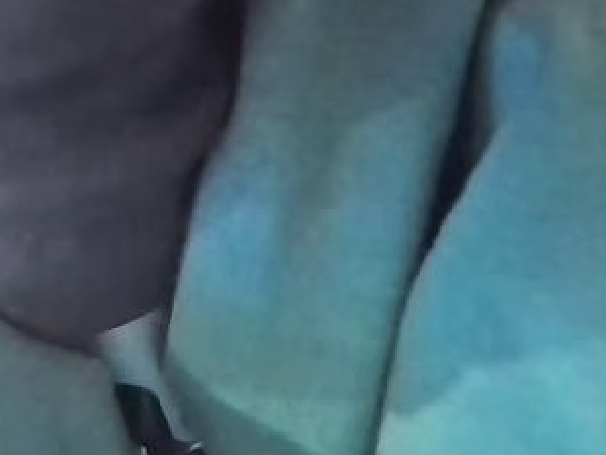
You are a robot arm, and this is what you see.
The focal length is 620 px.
Looking through the camera, the spot at <215, 345> is about six centimetres away.
The spot at <119, 72> is at a depth of seven centimetres.
The actual distance between the spot at <207, 378> and the spot at <387, 56> is close to four centimetres.
The camera's distance to the spot at <56, 408> comes out to six centimetres.
